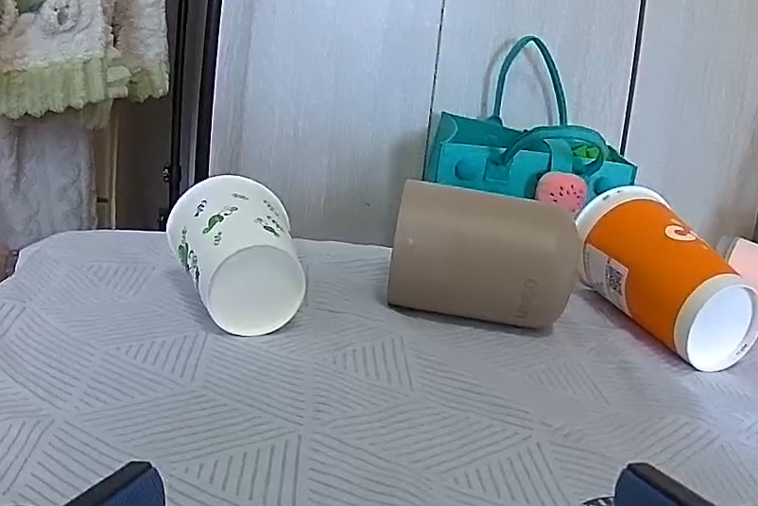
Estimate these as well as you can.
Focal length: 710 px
The orange paper cup at (648,264) is the destination. Which way should the beige cup at (470,255) be pushed: left or right? Answer: right
Does the beige cup at (470,255) have a width smaller than 4 cm? Answer: no
Which direction, right or left, gets the orange paper cup at (648,264) over to the teal bag at (475,153)? Answer: left
If the robot picked up the teal bag at (475,153) and carried it over to the orange paper cup at (648,264), would it move up or down in the image? Answer: down
